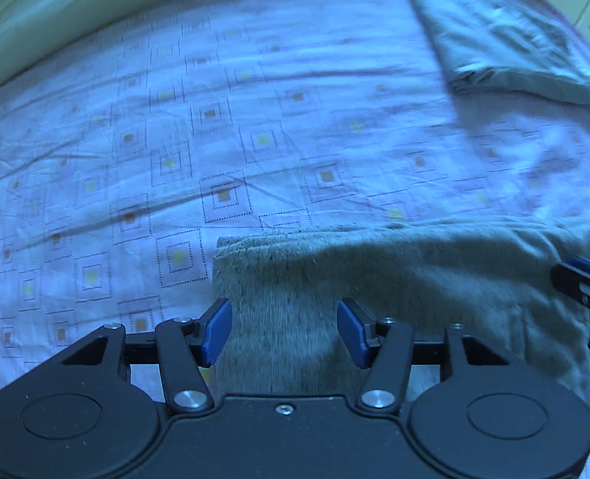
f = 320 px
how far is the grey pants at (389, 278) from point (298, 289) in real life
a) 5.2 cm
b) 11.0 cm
a)
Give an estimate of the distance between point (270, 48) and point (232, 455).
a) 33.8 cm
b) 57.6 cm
a)
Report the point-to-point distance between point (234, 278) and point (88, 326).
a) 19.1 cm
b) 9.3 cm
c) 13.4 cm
c)
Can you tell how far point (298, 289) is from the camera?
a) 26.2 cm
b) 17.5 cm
b)
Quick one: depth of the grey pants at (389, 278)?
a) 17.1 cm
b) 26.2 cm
a)
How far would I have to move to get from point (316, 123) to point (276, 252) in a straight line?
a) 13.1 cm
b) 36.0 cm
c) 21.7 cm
a)
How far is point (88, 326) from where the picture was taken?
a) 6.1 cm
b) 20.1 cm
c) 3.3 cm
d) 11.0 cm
b)
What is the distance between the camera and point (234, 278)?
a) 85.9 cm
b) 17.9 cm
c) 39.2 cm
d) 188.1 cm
b)
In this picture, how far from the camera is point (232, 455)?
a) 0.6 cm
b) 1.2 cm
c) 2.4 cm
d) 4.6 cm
d)
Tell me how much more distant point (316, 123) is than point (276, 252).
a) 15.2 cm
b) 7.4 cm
b)
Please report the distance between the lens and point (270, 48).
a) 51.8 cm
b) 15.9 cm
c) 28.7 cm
c)
